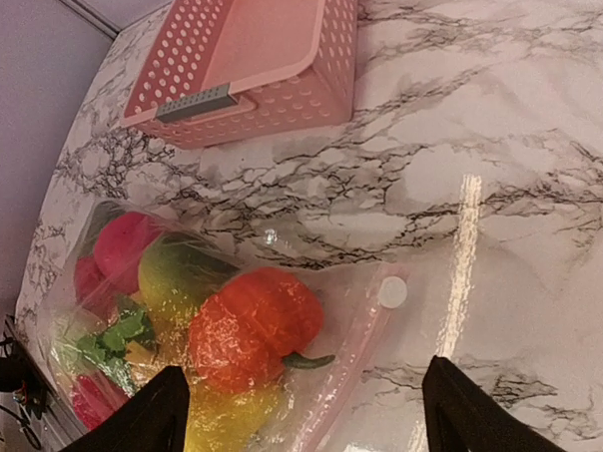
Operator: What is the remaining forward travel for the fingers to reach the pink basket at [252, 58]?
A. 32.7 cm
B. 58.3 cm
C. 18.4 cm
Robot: A
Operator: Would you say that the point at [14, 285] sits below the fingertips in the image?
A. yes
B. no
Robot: B
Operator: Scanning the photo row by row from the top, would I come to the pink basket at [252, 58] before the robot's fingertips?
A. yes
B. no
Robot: A
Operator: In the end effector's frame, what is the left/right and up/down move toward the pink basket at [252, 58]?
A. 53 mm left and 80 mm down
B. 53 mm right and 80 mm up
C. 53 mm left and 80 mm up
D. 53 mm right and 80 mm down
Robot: C
